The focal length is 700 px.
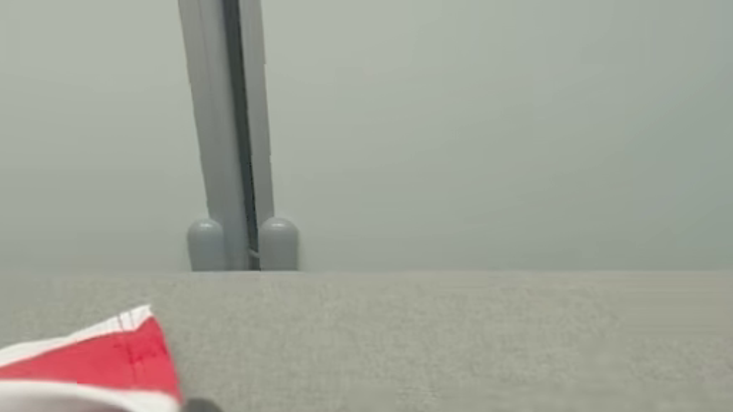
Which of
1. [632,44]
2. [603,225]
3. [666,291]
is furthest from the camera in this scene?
[603,225]

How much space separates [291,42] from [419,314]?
0.36 m

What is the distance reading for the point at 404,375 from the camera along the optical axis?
0.30m

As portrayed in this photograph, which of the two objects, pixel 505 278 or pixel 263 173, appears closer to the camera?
pixel 505 278

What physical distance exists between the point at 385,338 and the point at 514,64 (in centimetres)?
37.7

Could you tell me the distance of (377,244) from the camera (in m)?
0.73

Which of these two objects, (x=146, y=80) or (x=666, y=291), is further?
(x=146, y=80)

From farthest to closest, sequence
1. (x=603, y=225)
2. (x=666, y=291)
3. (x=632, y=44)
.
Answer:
(x=603, y=225) → (x=632, y=44) → (x=666, y=291)

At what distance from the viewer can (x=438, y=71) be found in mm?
652

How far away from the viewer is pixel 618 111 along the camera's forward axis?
0.67 meters

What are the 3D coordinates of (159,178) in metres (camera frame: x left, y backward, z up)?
(0.202, -0.696, 0.031)

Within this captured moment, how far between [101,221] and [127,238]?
0.107 feet

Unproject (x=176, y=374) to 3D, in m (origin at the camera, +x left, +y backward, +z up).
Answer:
(0.081, -0.295, -0.071)

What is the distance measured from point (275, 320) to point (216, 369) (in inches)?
1.98

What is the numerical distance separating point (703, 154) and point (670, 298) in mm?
352

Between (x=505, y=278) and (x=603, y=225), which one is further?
(x=603, y=225)

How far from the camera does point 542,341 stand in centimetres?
32.8

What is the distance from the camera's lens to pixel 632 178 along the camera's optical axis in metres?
0.69

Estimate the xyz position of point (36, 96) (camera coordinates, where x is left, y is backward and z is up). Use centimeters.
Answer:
(31.0, -65.5, 11.2)

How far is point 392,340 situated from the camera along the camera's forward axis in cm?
32.7

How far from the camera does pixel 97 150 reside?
681mm

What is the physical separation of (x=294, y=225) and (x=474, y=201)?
0.17m

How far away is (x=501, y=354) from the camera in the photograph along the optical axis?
31.8cm
